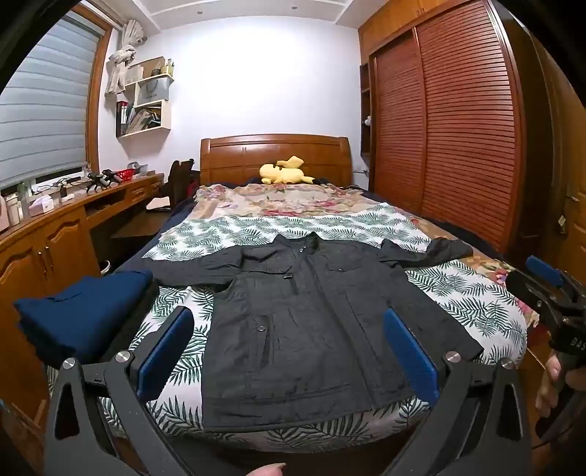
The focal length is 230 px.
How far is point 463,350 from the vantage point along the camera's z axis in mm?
300

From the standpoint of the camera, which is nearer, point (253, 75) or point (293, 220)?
point (293, 220)

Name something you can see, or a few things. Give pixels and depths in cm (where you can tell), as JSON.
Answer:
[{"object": "slatted wooden wardrobe doors", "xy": [457, 121], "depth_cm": 74.8}, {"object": "floral blanket", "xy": [278, 199], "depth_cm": 157.8}, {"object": "folded navy blue garment", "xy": [84, 314]}, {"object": "wooden headboard", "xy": [275, 156], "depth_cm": 190.0}, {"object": "large zip-front jacket", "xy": [303, 314], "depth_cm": 44.2}, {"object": "bed", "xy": [487, 311]}]

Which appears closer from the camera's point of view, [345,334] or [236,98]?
[345,334]

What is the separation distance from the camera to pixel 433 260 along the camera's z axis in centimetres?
64.5

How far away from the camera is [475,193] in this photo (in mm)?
746

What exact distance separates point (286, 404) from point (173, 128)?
2.215 meters

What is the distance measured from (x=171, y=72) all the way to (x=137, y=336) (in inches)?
89.75

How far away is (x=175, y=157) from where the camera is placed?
178.4 centimetres

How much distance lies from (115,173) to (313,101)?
6.107ft

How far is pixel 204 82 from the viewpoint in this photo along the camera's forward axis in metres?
1.591

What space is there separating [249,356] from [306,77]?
2.340 meters

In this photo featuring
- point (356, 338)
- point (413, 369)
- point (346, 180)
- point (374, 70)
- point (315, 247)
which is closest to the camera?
point (413, 369)

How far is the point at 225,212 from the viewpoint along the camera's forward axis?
1.245 meters

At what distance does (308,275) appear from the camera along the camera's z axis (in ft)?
1.967

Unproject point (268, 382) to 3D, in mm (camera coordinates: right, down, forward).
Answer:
(-28, 192, 280)

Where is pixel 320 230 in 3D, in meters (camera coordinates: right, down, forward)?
(0.141, -0.075, 0.970)

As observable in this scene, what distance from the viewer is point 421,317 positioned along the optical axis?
1.368 feet
